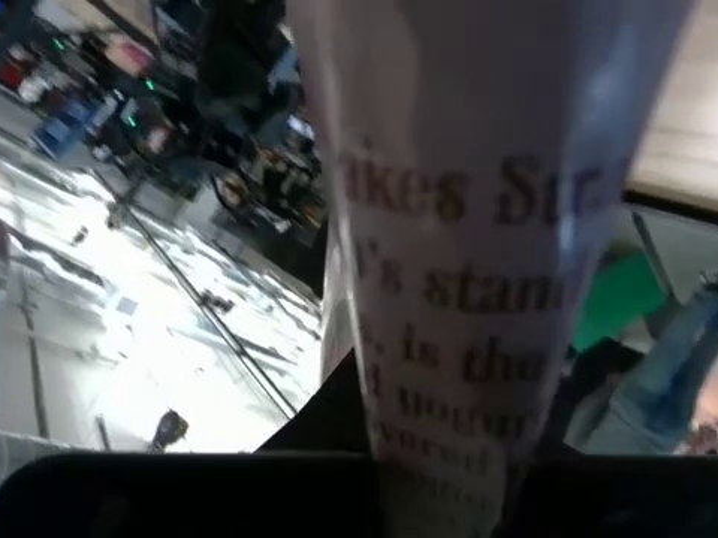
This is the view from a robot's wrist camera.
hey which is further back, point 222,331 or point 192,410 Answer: point 222,331
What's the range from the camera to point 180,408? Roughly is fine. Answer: 401cm
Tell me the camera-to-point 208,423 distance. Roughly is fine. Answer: 407cm
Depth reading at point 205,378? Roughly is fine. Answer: 446cm
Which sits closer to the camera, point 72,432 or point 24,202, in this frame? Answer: point 72,432
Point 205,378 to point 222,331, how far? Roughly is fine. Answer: 65cm
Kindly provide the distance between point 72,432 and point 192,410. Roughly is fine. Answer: 102cm
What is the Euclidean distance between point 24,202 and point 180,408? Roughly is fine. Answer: 262cm
